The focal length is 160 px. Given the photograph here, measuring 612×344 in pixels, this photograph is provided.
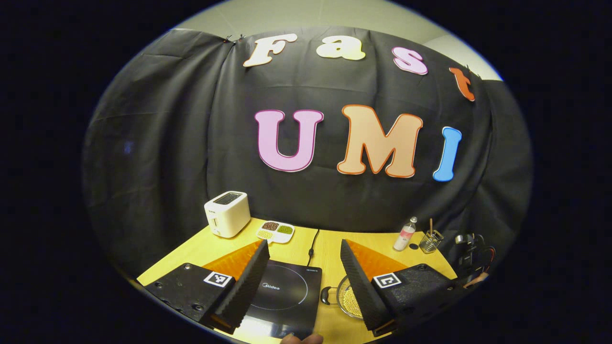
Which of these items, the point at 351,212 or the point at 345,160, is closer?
the point at 345,160

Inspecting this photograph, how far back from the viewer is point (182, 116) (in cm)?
48.7

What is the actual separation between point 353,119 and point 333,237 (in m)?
0.564

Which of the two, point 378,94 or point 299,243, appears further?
point 299,243

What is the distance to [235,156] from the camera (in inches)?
25.90

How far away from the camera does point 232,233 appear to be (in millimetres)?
524

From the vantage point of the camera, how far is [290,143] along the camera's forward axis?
0.603m

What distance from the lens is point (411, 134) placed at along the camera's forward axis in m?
0.478

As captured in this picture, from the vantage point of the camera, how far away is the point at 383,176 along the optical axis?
0.563 m

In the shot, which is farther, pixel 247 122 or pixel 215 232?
pixel 247 122

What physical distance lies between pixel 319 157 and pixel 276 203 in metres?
0.312

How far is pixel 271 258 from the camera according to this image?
0.466 metres

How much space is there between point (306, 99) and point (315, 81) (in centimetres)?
10.0

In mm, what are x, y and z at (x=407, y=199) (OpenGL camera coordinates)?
(460, -129, -577)

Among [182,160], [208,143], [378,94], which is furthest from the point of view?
[208,143]

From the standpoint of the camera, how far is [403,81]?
1.384 feet

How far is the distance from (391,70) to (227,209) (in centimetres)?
92.0

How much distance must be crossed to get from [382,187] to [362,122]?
1.008ft

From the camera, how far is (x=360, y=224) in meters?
0.653

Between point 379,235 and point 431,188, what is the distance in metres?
0.362

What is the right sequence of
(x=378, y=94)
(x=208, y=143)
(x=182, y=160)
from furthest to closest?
(x=208, y=143) > (x=182, y=160) > (x=378, y=94)

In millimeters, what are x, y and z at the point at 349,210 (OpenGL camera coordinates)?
(191, -178, -638)

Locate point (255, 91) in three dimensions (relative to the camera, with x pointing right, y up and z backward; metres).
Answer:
(-0.231, 0.425, -0.567)
